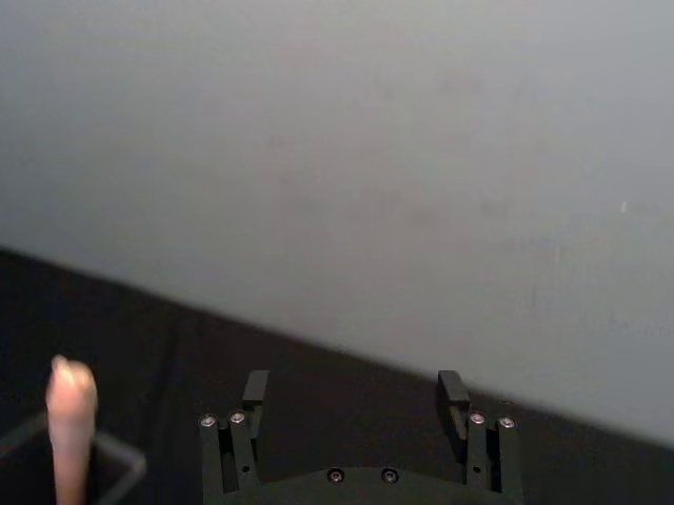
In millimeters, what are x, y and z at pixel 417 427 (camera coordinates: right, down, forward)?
(74, 156, 367)

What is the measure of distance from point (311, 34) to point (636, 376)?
41.7cm

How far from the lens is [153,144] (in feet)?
1.574

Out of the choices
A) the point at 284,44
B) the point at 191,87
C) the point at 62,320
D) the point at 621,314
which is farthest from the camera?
the point at 62,320

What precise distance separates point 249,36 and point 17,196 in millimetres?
468

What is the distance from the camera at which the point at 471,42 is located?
320 millimetres

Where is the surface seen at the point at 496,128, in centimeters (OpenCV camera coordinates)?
(13.1, -10.1, 33.4)

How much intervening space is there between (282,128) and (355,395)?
270 mm

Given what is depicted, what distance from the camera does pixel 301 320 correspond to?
19.00 inches

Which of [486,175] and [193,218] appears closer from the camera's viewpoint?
[486,175]

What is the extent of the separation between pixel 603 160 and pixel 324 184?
23.7cm

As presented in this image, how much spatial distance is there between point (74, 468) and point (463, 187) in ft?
1.072

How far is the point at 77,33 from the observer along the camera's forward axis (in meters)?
0.466

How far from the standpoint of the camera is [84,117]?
0.506m

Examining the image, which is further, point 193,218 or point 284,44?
point 193,218

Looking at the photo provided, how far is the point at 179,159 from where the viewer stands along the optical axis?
473mm

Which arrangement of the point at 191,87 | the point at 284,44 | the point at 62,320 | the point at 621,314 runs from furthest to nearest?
the point at 62,320 → the point at 191,87 → the point at 284,44 → the point at 621,314

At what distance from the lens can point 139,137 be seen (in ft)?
1.587

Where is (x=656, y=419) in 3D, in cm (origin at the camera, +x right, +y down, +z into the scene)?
(28.8, 14.9, 36.8)

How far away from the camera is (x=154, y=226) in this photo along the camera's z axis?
52.5cm

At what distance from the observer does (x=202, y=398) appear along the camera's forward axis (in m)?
0.385

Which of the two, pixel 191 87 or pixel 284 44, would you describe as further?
pixel 191 87

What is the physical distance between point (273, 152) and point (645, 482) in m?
0.433
